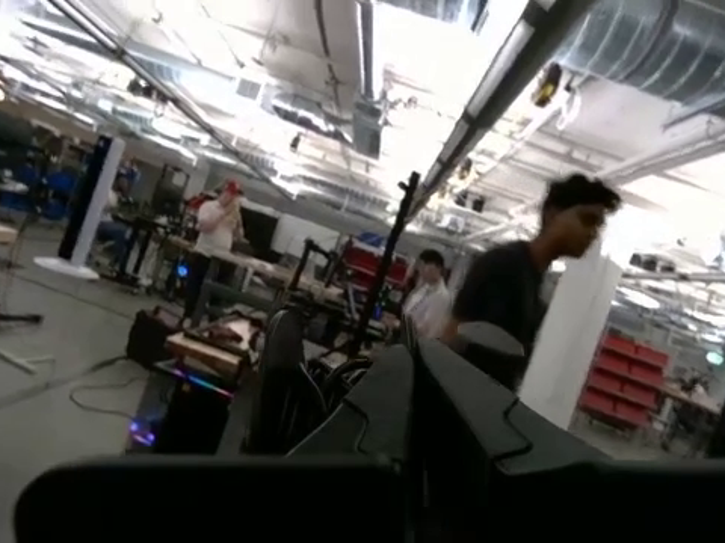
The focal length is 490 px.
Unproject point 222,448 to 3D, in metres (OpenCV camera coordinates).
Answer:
(-0.643, 0.817, 2.246)

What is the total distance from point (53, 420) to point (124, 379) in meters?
0.814

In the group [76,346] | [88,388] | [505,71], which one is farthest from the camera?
[76,346]

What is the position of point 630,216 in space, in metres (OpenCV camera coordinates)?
(2.941, -0.604, 5.298)

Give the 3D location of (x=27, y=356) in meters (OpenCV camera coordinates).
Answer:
(-2.187, 0.559, 3.197)

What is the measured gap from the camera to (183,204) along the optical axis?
5762 millimetres

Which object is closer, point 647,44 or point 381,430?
point 381,430

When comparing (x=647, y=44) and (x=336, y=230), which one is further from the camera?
(x=336, y=230)

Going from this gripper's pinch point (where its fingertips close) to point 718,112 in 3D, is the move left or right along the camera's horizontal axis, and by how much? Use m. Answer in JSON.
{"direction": "right", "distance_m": 1.824}

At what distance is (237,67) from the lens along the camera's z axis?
5.286 metres

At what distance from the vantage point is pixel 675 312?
561.3 centimetres

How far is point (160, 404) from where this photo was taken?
2.372 metres

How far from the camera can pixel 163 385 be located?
2.393m

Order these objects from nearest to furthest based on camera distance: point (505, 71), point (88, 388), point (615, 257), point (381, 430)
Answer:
1. point (381, 430)
2. point (505, 71)
3. point (88, 388)
4. point (615, 257)

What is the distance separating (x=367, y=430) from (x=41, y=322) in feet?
15.130

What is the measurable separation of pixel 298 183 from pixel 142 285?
2.164 m

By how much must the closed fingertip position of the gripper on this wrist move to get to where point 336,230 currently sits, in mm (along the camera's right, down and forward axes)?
(-324, -509, 5701)

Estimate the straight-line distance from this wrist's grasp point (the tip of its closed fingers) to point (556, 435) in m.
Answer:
0.049

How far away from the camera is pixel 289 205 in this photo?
19.211 ft

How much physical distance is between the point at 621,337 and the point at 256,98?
5.027 meters

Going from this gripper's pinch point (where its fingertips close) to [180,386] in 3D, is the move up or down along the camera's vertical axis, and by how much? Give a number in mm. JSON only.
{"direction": "down", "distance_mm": 530}

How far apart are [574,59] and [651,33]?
355 mm

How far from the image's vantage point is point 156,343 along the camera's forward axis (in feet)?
12.129

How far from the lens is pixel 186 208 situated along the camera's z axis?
5.762 meters

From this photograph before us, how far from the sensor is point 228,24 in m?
4.512

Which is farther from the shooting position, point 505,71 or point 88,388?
point 88,388

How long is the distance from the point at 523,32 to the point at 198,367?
1926 mm
